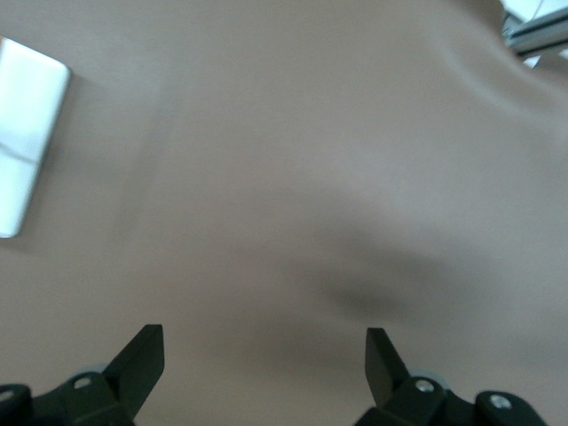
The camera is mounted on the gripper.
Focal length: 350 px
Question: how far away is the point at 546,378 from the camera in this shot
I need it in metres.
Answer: Approximately 0.671 m.

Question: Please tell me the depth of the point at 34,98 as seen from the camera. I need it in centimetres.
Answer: Approximately 42.1 cm.

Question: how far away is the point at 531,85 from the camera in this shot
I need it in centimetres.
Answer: Approximately 52.9 cm.

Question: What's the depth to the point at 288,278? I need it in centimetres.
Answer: Approximately 53.7 cm.

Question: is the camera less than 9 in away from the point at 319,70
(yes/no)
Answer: No.

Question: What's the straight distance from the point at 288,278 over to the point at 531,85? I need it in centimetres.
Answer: Approximately 48.1 cm.

